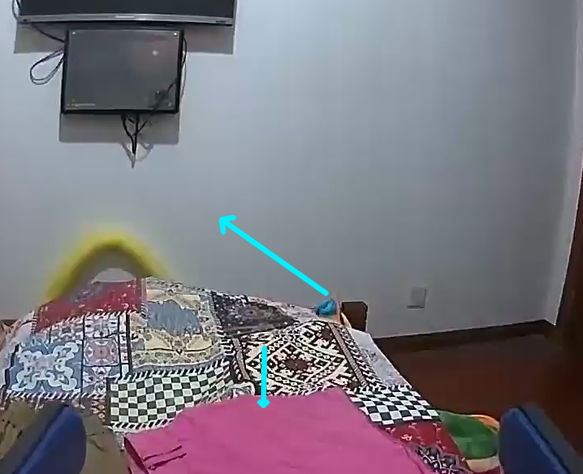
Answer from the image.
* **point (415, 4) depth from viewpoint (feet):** 5.8
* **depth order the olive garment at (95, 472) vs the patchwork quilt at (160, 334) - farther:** patchwork quilt
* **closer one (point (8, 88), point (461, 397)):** point (8, 88)
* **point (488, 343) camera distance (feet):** 7.4
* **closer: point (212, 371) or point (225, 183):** point (212, 371)
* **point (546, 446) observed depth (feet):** 0.3
